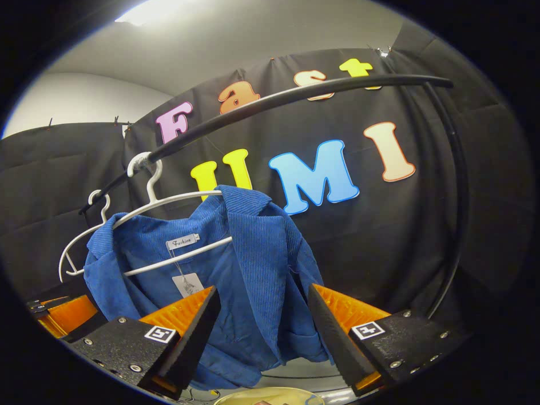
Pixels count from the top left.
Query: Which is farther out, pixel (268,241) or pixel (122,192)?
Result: Pixel (122,192) is the more distant one.
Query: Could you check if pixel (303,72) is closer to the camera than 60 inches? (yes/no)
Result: Yes.
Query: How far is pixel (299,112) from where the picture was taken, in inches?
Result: Estimated at 31.0 inches.
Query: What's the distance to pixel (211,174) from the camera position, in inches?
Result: The depth is 34.7 inches.
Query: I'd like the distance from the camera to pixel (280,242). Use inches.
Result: Depth: 10.3 inches.
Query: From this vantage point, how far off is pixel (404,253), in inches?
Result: Maybe 26.7 inches.
